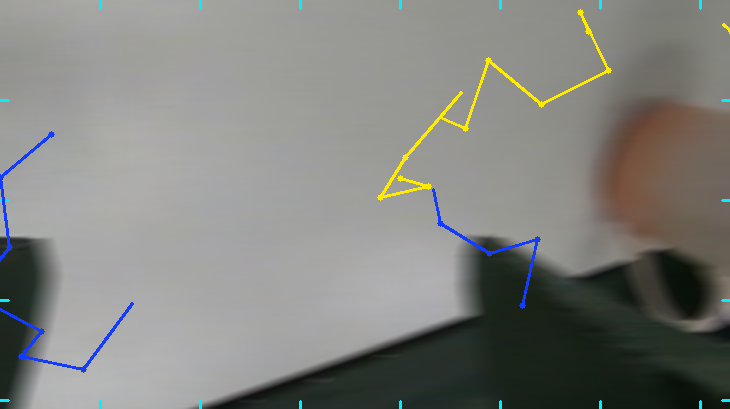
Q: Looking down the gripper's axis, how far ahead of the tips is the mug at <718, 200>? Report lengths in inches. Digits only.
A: 6.1
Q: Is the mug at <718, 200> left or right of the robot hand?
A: right
